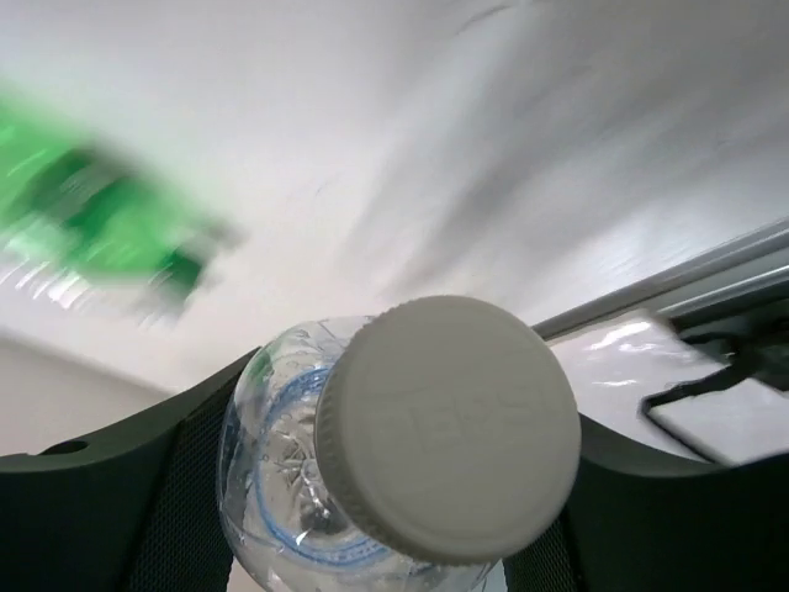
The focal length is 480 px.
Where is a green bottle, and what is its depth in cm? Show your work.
Location: (80, 215)
Edges: (65, 276), (120, 163)
Size in the image = sqrt((120 - 65)^2 + (276 - 163)^2) = 126 px
Actual size ≈ 7.2 cm
Distance from the camera = focal length * actual size / size in the image = 480 * 7.2 / 126 = 27.4 cm
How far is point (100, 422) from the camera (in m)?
0.83
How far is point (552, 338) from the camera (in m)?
0.32
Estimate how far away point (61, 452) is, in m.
0.07
